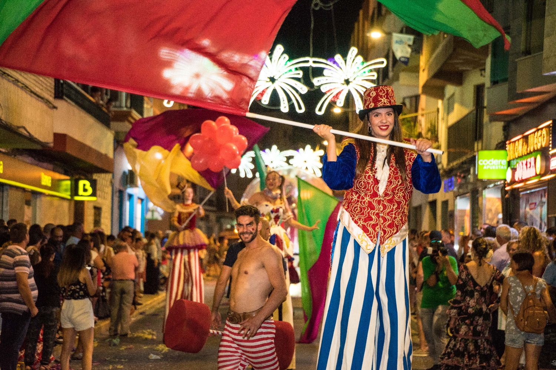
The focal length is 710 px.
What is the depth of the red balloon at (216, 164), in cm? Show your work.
Endpoints: (207, 164), (224, 164)
Physical size ≈ 27.8 cm
Size in pixels = 224 - 207 = 17 px
Distance from the camera = focal length * physical size / size in pixels = 710 * 27.8 / 17 = 1161.1 cm
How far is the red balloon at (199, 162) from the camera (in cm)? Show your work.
Endpoints: (190, 161), (207, 161)
Physical size ≈ 28.8 cm
Size in pixels = 207 - 190 = 17 px
Distance from the camera = focal length * physical size / size in pixels = 710 * 28.8 / 17 = 1202.8 cm
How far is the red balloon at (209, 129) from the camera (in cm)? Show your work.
Endpoints: (209, 119), (209, 137)
Physical size ≈ 29.6 cm
Size in pixels = 137 - 119 = 18 px
Distance from the camera = focal length * physical size / size in pixels = 710 * 29.6 / 18 = 1167.6 cm
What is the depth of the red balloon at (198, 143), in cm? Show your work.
Endpoints: (189, 138), (207, 138)
Physical size ≈ 29.4 cm
Size in pixels = 207 - 189 = 18 px
Distance from the camera = focal length * physical size / size in pixels = 710 * 29.4 / 18 = 1159.7 cm
